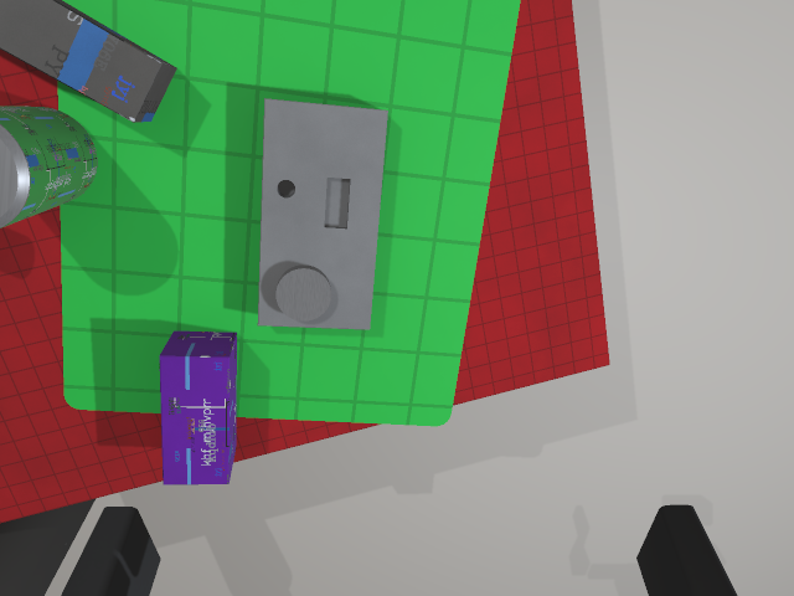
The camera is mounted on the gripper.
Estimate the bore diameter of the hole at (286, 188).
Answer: 13 millimeters
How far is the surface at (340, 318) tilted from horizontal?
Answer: 0°
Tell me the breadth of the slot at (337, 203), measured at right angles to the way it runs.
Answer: 17 millimeters
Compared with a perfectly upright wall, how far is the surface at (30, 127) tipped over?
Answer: 0°
